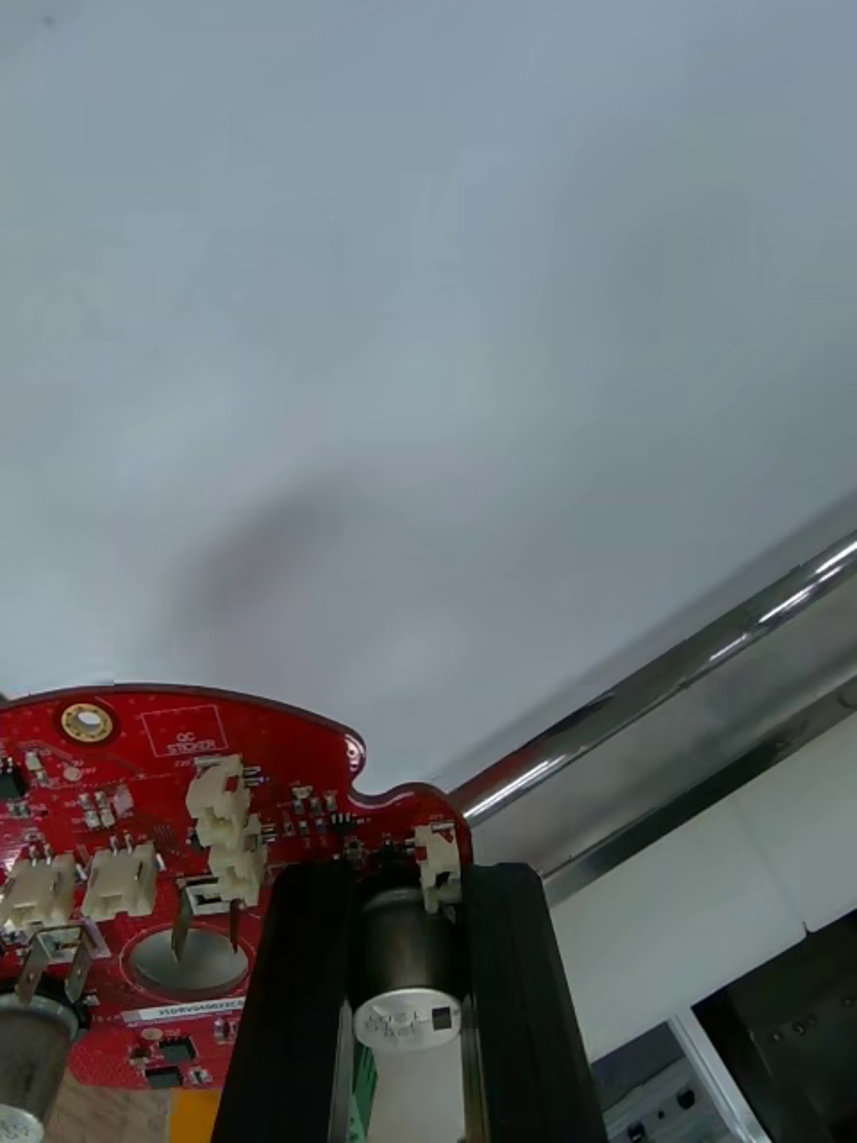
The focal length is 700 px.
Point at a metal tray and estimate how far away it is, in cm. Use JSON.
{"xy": [679, 679], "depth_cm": 18.6}
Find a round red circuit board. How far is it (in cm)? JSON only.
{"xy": [159, 788], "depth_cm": 9.4}
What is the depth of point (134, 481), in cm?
14.8
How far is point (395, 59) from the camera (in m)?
0.128
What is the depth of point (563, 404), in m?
0.159
